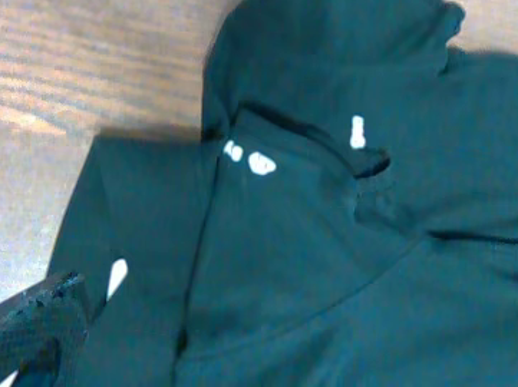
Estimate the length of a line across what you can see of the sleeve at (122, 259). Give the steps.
Real size ~ 8.6 cm
Edges: (55, 246), (190, 274)
Size in pixels = sqrt((190 - 55)**2 + (274 - 246)**2) = 138 px
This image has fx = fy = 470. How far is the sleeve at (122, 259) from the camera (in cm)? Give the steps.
Distance = focal length * real size / size in pixels = 470 * 8.6 / 138 = 29.3 cm
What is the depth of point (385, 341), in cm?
34.1
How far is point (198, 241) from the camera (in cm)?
31.7
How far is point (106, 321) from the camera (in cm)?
29.1
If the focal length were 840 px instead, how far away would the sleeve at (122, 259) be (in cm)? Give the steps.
Distance = focal length * real size / size in pixels = 840 * 8.6 / 138 = 52.3 cm
